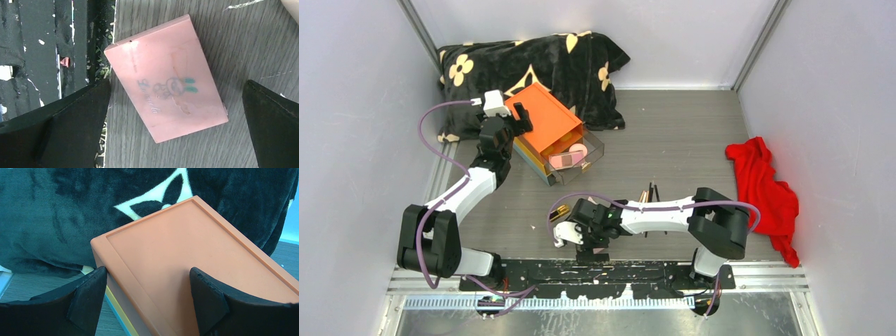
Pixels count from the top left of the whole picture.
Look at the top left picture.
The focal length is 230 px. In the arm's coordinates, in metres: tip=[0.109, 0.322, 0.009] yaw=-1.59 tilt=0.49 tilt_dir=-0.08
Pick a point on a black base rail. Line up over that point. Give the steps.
Black base rail: at (25, 21)
Going straight down, the gripper lands at: (174, 84)
Error right in the image ≈ -0.085 m
Error up in the image ≈ 0.042 m
Image right, in the arm's axes = (cos(yaw), sin(yaw)) = (cos(-1.59), sin(-1.59)) = (-0.019, -1.000)
Image up, in the arm's axes = (-sin(yaw), cos(yaw)) = (1.000, -0.019)
Move = error right · image right + error up · image up = -0.085 · (-0.019, -1.000) + 0.042 · (1.000, -0.019) = (0.044, 0.084) m
Goal = tip + move = (0.109, 0.322) + (0.044, 0.084) = (0.153, 0.406) m
Distance to move = √(0.044² + 0.084²) = 0.095 m
Already lined up (within 0.02 m)? 0.095 ≥ 0.02, so no
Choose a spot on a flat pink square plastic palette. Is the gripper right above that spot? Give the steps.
Flat pink square plastic palette: at (166, 77)
Going straight down, the gripper lands at: (174, 84)
Error right in the image ≈ -0.004 m
Error up in the image ≈ 0.011 m
Image right, in the arm's axes = (cos(yaw), sin(yaw)) = (cos(-1.59), sin(-1.59)) = (-0.019, -1.000)
Image up, in the arm's axes = (-sin(yaw), cos(yaw)) = (1.000, -0.019)
Move = error right · image right + error up · image up = -0.004 · (-0.019, -1.000) + 0.011 · (1.000, -0.019) = (0.011, 0.004) m
Goal = tip + move = (0.109, 0.322) + (0.011, 0.004) = (0.120, 0.326) m
Distance to move = √(0.011² + 0.004²) = 0.012 m
Lined up (within 0.02 m)? 0.012 < 0.02, so yes
